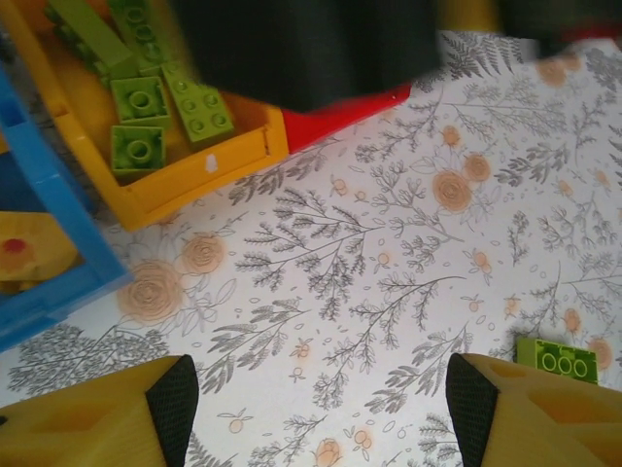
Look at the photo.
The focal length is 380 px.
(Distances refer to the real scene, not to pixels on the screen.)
How far is the spot at pixel <136, 102> to the spot at pixel <139, 20>? -> I'd say 7 centimeters.
Compared to the spot at pixel <594, 414>, how much farther from the lens is the spot at pixel <168, 229>? -> 20 centimeters farther.
Taking the spot at pixel <576, 341> as the reference, how far behind it is the spot at pixel <537, 136> in depth? -> The spot at pixel <537, 136> sits 5 centimeters further back.
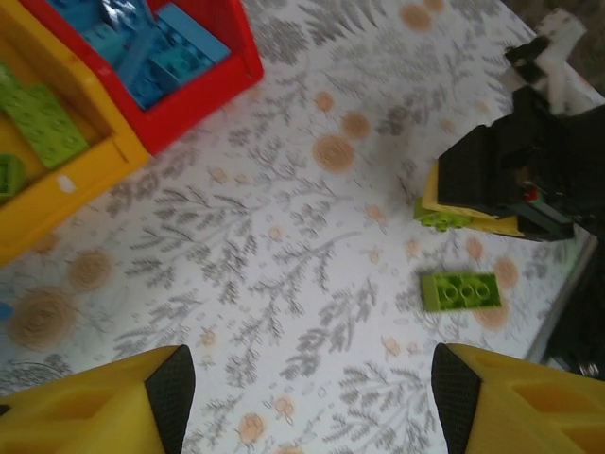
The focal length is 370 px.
How far is the spot at pixel <444, 110> to the spot at pixel <502, 122>? -> I'd say 18 centimeters.
Compared to the spot at pixel <502, 122>, how much farther from the lens is the spot at pixel <444, 110>? -> 16 centimeters farther.
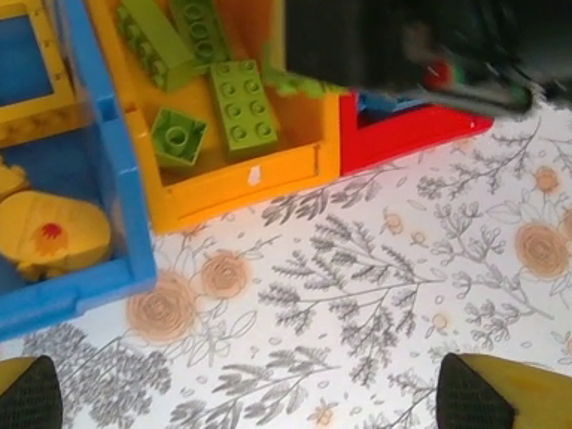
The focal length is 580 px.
How far is the spot at pixel <374, 237> to the spot at pixel <75, 112>? -> I'd say 21 centimeters.
